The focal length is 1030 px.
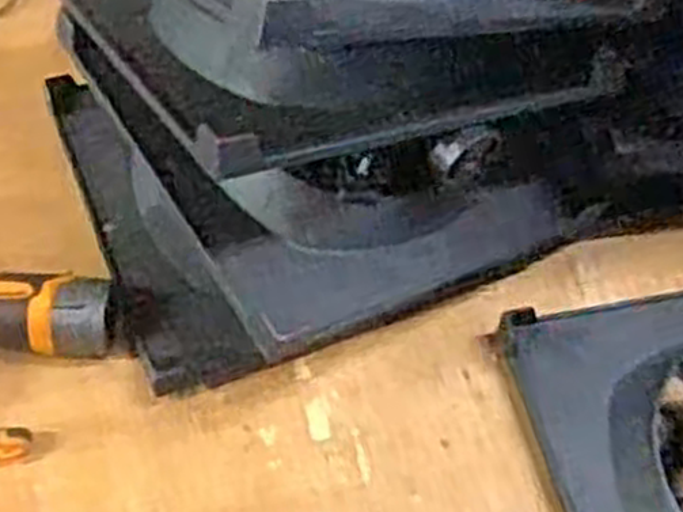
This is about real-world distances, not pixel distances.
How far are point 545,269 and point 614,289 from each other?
5.3 centimetres

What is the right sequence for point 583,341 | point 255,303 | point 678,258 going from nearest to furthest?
point 255,303, point 583,341, point 678,258

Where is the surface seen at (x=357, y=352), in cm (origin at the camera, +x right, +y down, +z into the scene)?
(1.1, 6.9, 74.5)

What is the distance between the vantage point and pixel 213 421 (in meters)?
0.708

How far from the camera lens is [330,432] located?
0.707m

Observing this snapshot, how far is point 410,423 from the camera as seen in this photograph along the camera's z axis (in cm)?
71.8

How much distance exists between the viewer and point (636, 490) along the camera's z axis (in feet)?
2.198

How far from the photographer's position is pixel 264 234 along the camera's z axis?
65.8 centimetres

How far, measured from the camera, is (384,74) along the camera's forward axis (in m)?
0.633

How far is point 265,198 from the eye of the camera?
657 millimetres

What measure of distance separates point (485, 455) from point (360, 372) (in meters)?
0.102

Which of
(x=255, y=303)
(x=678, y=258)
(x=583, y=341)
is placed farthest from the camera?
(x=678, y=258)

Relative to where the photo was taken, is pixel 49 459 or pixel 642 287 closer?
pixel 49 459

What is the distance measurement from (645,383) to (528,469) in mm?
97

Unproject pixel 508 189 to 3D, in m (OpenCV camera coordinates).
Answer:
(0.110, -0.044, 0.687)

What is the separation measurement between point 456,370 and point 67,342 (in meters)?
0.272

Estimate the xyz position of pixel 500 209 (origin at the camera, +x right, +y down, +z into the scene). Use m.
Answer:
(0.107, -0.031, 0.703)

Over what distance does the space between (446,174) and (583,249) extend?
21.6 cm

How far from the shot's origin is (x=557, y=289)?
787mm

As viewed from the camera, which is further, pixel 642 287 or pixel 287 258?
pixel 642 287

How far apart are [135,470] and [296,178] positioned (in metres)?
0.221

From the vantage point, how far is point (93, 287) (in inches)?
27.40

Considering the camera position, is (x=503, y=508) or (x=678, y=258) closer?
(x=503, y=508)
